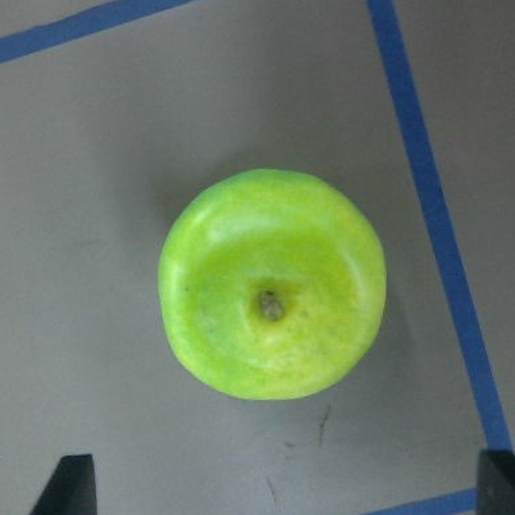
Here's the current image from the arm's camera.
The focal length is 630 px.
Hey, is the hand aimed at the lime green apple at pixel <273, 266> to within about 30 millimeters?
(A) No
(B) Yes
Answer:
A
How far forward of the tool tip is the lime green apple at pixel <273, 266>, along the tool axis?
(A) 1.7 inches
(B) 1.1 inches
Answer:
A
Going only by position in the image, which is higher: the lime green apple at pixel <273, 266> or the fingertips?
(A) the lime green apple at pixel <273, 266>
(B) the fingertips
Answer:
A
